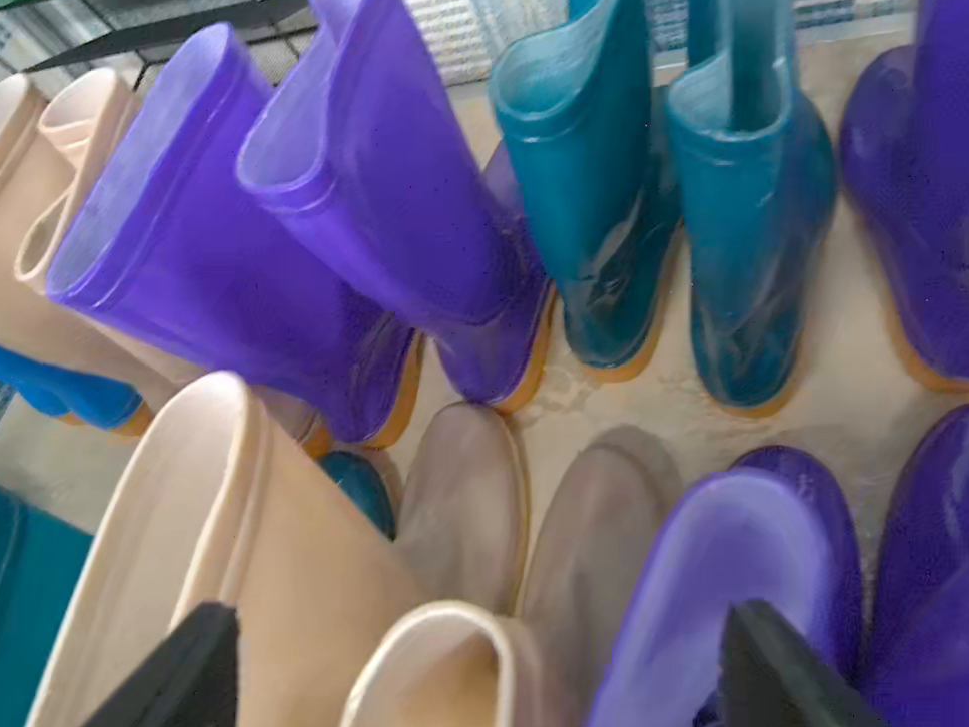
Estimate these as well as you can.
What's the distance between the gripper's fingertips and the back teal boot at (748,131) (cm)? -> ~18.3 centimetres
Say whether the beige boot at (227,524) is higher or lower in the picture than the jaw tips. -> Higher
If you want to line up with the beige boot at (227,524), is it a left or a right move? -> Left
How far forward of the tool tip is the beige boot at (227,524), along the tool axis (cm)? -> ~8.8 centimetres
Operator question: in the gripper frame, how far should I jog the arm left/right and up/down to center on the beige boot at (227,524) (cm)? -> 7.8 centimetres to the left, 7.0 centimetres down
